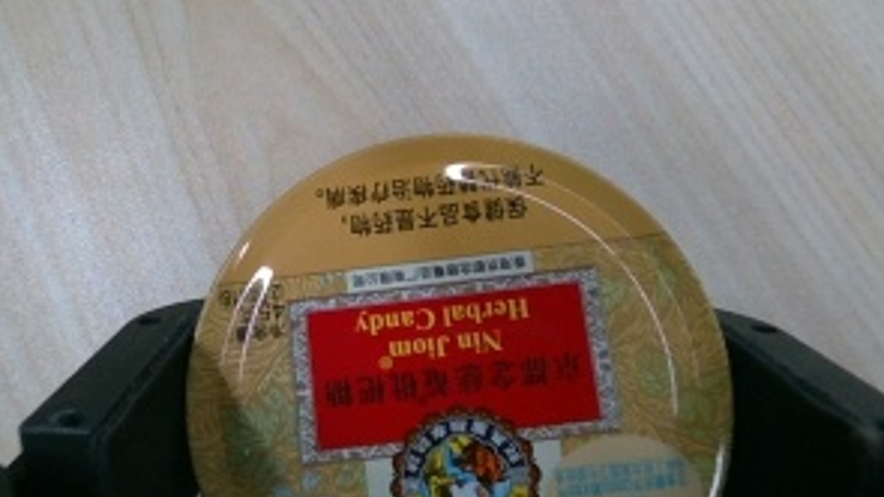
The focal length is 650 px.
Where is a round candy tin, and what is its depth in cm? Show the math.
Position in the image: (462, 417)
Endpoints: (190, 390), (729, 390)
Apparent span = 729 - 190 = 539 px
Real span: about 6.2 cm
Distance = focal length * real span / apparent span = 650 * 6.2 / 539 = 7.5 cm
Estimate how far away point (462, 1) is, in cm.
11.8
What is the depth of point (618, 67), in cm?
11.5
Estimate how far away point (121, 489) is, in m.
0.066
